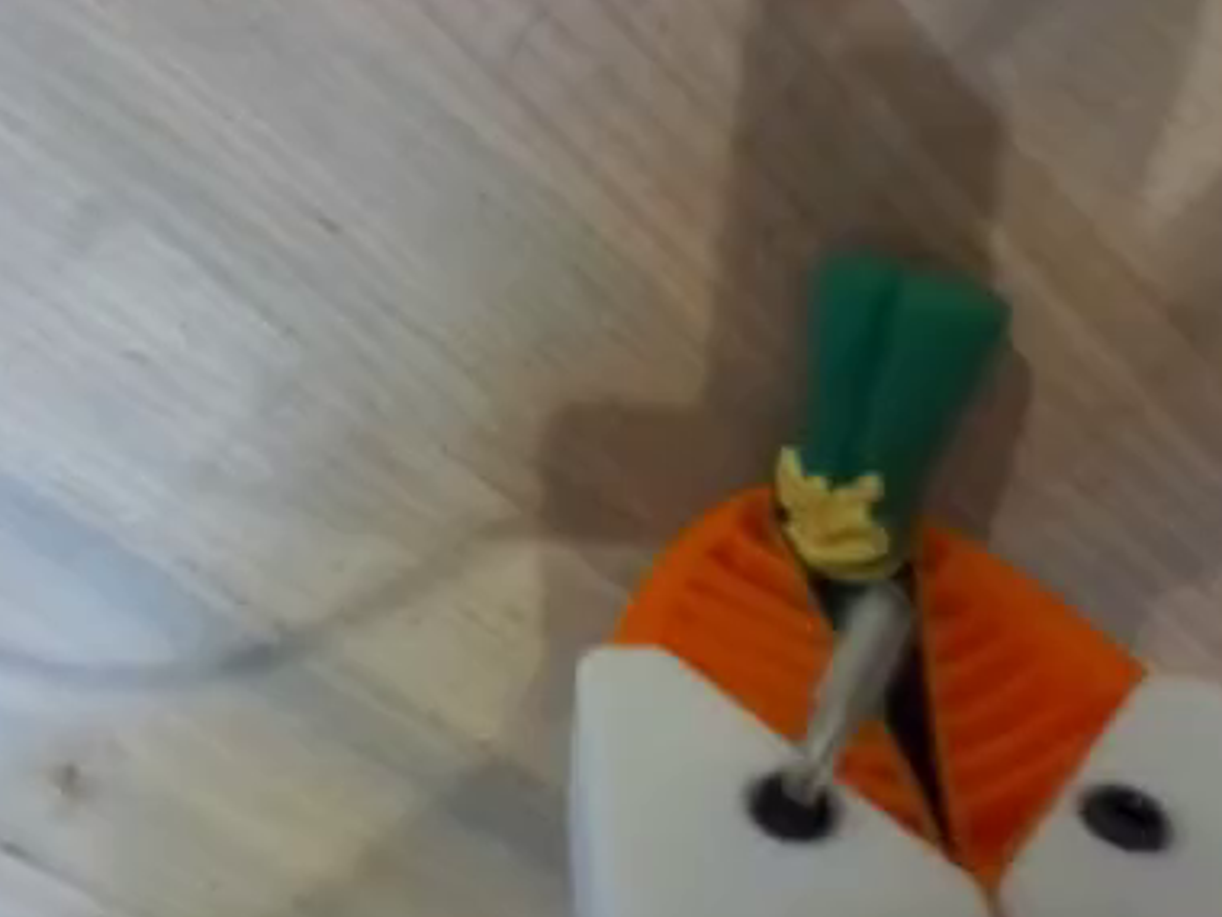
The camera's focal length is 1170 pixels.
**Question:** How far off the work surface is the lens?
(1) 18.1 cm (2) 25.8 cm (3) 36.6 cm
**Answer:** (1) 18.1 cm

